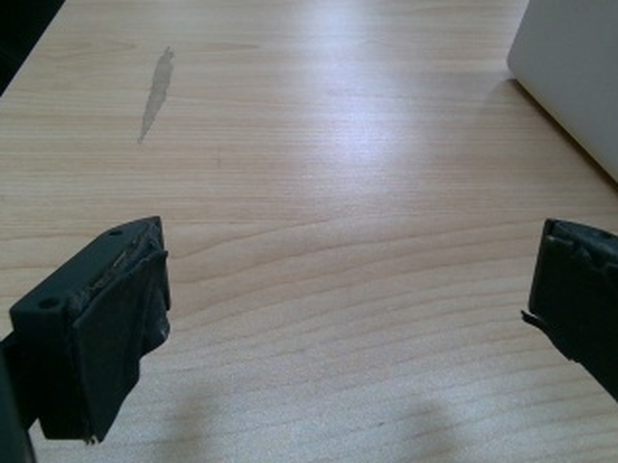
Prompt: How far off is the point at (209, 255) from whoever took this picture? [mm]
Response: around 146 millimeters

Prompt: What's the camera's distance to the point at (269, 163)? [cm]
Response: around 18.2 centimeters

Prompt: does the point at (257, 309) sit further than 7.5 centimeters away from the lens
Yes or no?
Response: yes

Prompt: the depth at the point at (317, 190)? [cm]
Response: around 17.3 centimeters

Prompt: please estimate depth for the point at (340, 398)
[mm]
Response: around 116 millimeters

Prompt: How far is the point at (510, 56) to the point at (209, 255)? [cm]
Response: around 21.2 centimeters

